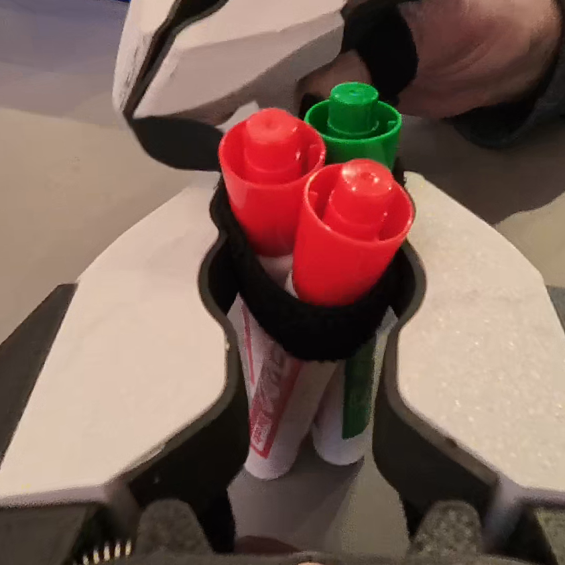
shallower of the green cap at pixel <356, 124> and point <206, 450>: point <206, 450>
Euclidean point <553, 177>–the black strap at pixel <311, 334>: 217 mm
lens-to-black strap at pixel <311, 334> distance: 109 mm
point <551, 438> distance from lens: 68 mm
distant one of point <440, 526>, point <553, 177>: point <553, 177>
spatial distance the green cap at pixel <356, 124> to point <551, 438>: 62 mm
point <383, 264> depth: 91 mm
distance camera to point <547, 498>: 63 mm
